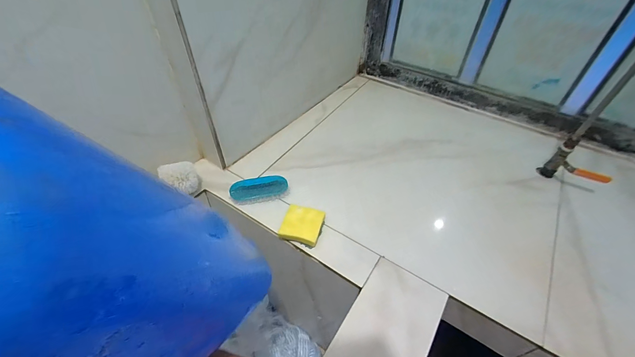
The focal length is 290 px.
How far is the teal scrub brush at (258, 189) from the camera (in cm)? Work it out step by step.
Edge pixels: (229, 194), (288, 184)
True size across the view ~ 12.9 cm
Apparent size = sqrt((288 - 229)**2 + (194 - 184)**2) = 60 px
Depth = focal length * true size / apparent size = 290 * 12.9 / 60 = 62.4 cm
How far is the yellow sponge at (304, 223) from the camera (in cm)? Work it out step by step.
Edge pixels: (283, 219), (321, 231)
True size across the view ~ 7.9 cm
Apparent size = sqrt((321 - 283)**2 + (231 - 219)**2) = 40 px
Depth = focal length * true size / apparent size = 290 * 7.9 / 40 = 57.3 cm
